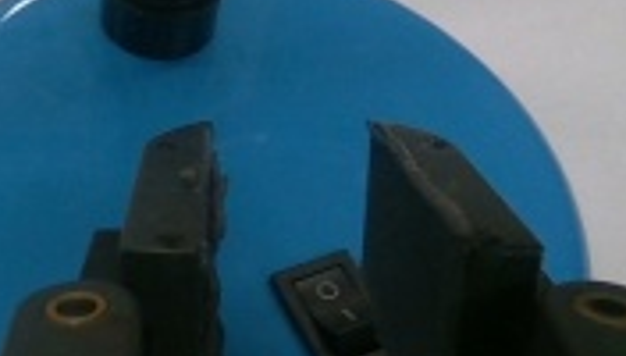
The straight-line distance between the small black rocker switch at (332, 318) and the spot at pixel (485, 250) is 5 cm.
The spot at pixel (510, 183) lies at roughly 15 cm from the camera.
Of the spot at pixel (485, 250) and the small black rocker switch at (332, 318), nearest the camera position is the spot at pixel (485, 250).
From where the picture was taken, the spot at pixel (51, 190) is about 13 cm away.
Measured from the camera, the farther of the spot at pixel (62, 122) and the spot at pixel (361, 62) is the spot at pixel (361, 62).
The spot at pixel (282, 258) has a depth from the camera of 13 cm.
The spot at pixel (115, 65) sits 15 cm from the camera.
